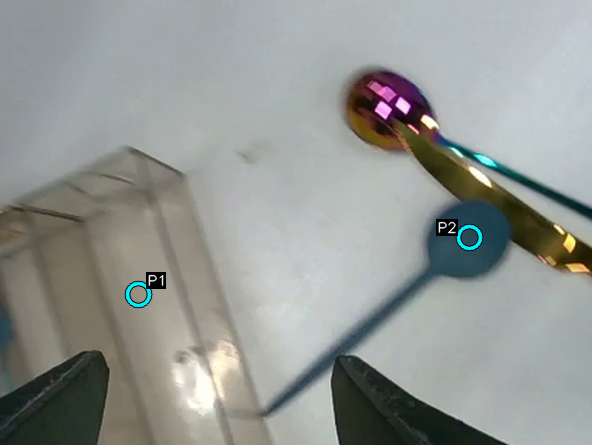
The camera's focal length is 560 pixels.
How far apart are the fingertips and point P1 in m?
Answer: 0.232 m
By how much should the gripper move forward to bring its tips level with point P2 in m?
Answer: 0.137 m
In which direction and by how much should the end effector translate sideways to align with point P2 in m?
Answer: right by 0.130 m
